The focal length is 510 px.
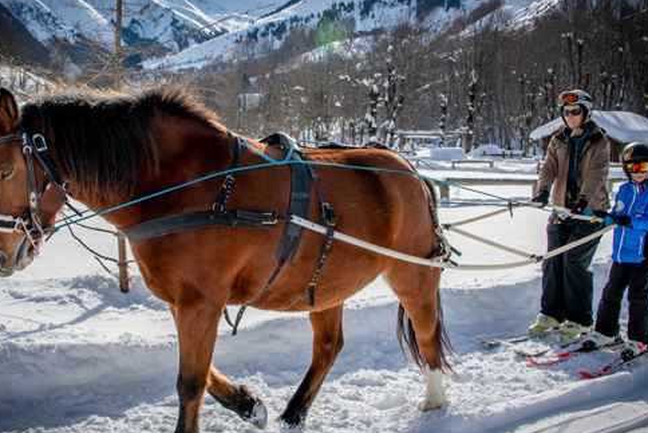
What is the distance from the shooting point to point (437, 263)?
359 centimetres

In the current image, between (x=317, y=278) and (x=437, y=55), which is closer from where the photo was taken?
(x=317, y=278)

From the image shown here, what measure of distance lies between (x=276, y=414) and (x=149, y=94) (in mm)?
2286

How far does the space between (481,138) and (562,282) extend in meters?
49.2

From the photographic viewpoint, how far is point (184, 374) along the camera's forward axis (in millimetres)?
2739

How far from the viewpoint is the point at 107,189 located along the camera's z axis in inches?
104

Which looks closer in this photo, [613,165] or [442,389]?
[442,389]

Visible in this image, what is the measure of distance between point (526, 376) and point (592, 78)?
4331cm

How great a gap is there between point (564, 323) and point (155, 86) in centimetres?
417

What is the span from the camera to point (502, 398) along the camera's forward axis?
3.68 m

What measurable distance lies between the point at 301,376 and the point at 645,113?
4322cm

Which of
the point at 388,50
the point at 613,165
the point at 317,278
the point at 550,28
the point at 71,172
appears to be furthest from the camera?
the point at 550,28

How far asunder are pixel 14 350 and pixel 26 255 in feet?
4.64

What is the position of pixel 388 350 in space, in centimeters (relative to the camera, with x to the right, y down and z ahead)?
(59, 123, 472)

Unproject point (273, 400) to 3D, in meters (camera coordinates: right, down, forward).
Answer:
(-0.37, 1.36, 3.78)

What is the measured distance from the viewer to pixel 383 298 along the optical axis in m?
5.41

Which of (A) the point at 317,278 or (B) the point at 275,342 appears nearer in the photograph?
(A) the point at 317,278

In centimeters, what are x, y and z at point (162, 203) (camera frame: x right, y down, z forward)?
(-86, -7, 269)

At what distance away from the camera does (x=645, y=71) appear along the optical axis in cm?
3806

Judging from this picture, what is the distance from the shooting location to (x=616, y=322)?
4449mm

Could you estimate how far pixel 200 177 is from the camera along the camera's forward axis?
2750 mm

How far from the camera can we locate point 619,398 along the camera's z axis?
11.3 feet

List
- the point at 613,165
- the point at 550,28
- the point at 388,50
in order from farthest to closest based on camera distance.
the point at 550,28 → the point at 388,50 → the point at 613,165
